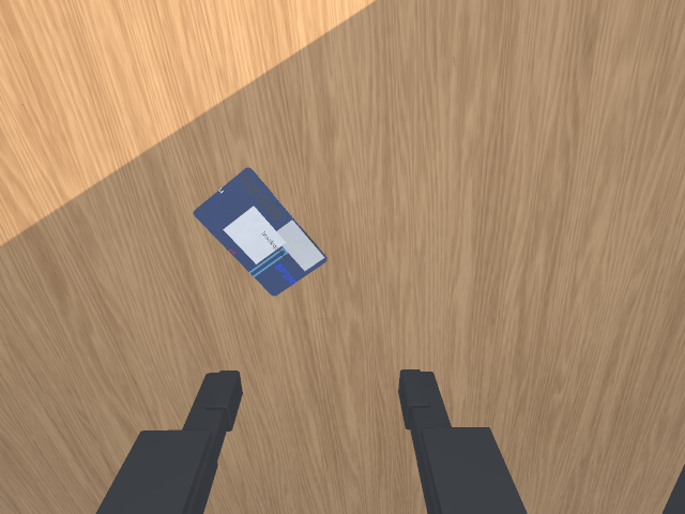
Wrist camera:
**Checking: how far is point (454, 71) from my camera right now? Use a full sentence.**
The image puts point (454, 71) at a depth of 22.1 cm.

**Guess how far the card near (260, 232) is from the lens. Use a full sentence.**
From the viewpoint of this photo, the card near (260, 232) is 26.5 cm away.

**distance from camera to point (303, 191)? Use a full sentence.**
Seen from the camera, point (303, 191) lies at a depth of 25.3 cm.

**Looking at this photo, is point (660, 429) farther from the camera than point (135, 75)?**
yes

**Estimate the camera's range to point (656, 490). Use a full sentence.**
The distance between the lens and point (656, 490) is 39.3 cm.

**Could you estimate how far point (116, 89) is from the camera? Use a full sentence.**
From the viewpoint of this photo, point (116, 89) is 22.6 cm away.

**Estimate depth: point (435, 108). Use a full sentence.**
Looking through the camera, point (435, 108) is about 23.0 cm away.

